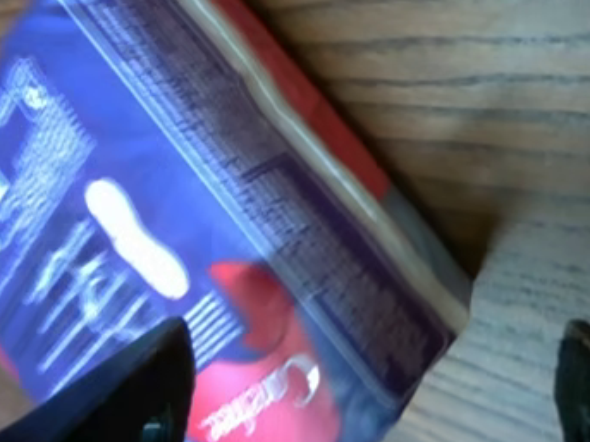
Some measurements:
### Distance, please: fingertips to the packet at (167, 190). (Unit: cm)
5.0 cm

